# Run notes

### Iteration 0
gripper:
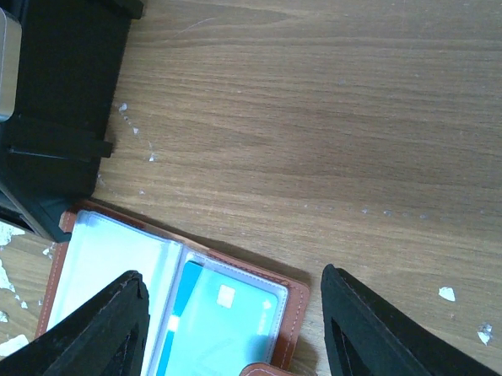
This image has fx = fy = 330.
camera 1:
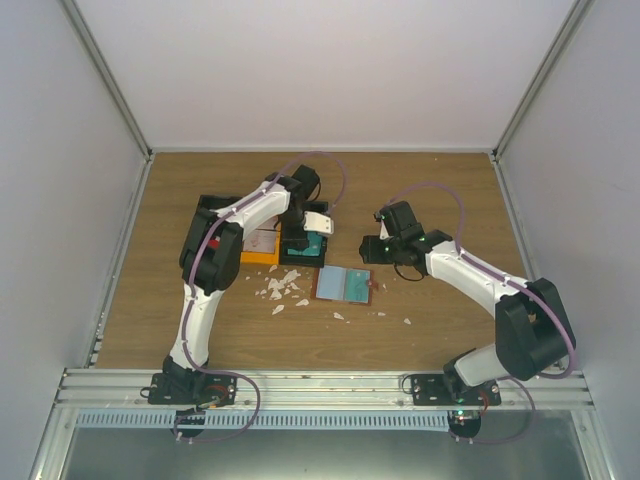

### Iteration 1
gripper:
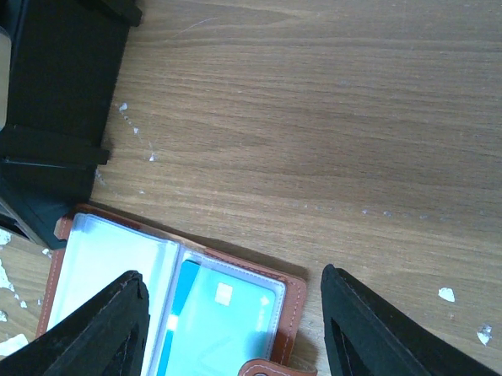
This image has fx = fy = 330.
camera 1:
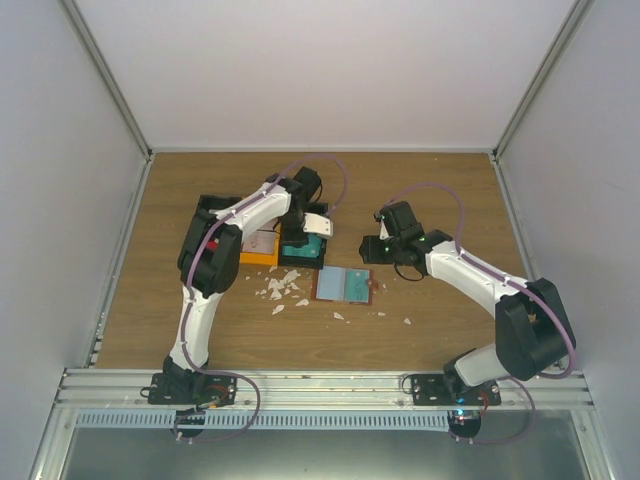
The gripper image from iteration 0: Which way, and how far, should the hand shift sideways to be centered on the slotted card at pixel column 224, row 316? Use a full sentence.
The arm's lateral step to align the jaws with the slotted card at pixel column 224, row 316 is 0.005 metres left.
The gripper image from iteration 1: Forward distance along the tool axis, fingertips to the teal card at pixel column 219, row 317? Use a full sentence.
Projected onto the approach axis, the distance from the fingertips to the teal card at pixel column 219, row 317 comes to 0.051 metres.
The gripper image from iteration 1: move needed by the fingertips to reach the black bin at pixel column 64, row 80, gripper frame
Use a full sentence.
Getting the fingertips onto the black bin at pixel column 64, row 80 requires moving 0.087 metres left, 0.041 metres up and 0.101 metres forward.
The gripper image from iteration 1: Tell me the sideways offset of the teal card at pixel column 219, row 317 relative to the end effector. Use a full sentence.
Taken left-right from the claw, the teal card at pixel column 219, row 317 is located 0.008 metres left.
